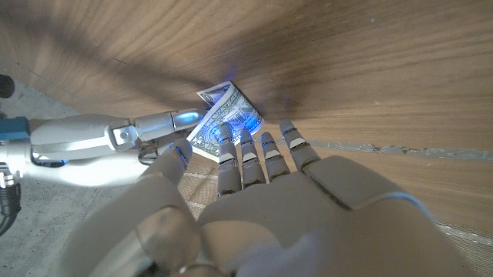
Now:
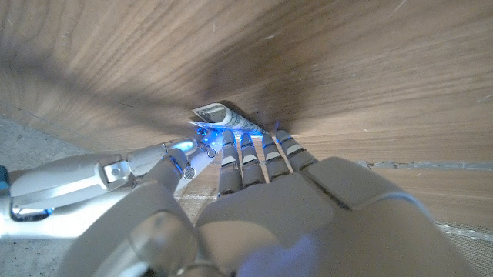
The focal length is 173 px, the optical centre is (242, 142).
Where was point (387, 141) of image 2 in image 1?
[400, 119]
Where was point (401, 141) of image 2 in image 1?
[417, 120]
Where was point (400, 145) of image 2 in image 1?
[414, 124]
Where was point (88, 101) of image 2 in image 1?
[81, 56]
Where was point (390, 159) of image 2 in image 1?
[399, 143]
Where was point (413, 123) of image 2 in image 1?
[435, 95]
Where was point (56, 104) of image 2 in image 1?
[51, 58]
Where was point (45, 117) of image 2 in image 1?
[44, 75]
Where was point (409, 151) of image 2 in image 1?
[424, 133]
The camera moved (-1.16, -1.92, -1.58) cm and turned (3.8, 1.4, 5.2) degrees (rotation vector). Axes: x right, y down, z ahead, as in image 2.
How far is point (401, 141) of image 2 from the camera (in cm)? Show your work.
Same point in image 1: (417, 120)
Lens distortion: small
With the camera's turn undone = (417, 120) rotated by (-3.8, -1.4, -5.2) degrees = (405, 117)
Shift in y = 117 - 141 = -24 px
Pixels from centre = 117 - 142 = -25 px
Depth = (focal length * move down - pixels from centre * move ahead) / shift = (173 * (-1.92) - (-25) * (-1.58)) / (-24) = (-332.16 - 39.5) / (-24) = -371.66 / (-24) = 15.5 cm
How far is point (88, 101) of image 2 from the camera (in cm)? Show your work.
Same point in image 1: (81, 56)
Lens distortion: small, but non-square pixels can throw off triangulation
Estimated depth ≈ 27.5 cm
